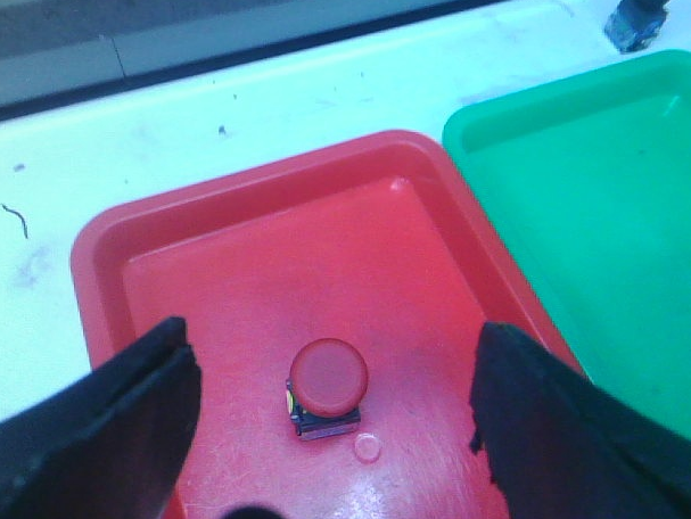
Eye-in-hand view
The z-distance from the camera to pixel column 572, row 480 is 3.2 inches.
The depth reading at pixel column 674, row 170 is 17.6 inches.
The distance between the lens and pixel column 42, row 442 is 2.7 inches.
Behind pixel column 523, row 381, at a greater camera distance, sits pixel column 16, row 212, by 11.5 inches.
